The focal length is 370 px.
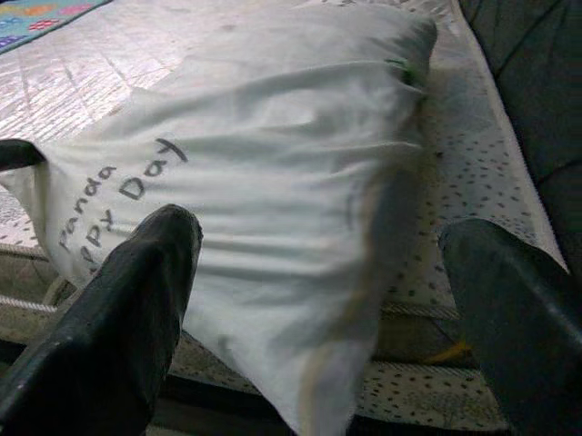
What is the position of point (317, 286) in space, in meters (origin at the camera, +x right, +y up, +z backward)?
(0.016, -0.043, -0.225)

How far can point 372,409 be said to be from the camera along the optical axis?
42.1cm

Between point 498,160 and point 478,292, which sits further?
point 498,160

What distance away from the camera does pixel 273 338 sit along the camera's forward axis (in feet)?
0.743

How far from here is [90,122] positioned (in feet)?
2.222

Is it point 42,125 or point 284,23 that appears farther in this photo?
point 42,125

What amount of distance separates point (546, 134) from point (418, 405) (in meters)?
0.329

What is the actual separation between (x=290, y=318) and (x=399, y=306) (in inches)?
5.76

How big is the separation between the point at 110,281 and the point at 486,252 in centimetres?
7.7

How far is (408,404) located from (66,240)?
0.368 m

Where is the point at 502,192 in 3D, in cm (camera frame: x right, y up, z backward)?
(24.1, 2.7, -42.4)

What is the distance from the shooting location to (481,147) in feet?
1.609

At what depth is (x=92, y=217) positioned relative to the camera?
0.989ft

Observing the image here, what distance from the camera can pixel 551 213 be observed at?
15.11 inches

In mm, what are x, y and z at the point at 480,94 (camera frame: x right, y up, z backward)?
(304, 194, -596)

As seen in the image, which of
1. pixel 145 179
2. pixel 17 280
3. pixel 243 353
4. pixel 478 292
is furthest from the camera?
pixel 17 280

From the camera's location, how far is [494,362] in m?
0.080

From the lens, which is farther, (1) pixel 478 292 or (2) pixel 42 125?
(2) pixel 42 125

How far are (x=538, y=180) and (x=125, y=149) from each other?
1.425 feet

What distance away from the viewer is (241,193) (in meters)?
0.264

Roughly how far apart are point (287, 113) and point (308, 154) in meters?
0.047

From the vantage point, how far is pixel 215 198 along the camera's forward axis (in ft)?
0.890

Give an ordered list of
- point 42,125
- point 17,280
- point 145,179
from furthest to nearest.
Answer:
point 42,125 > point 17,280 > point 145,179
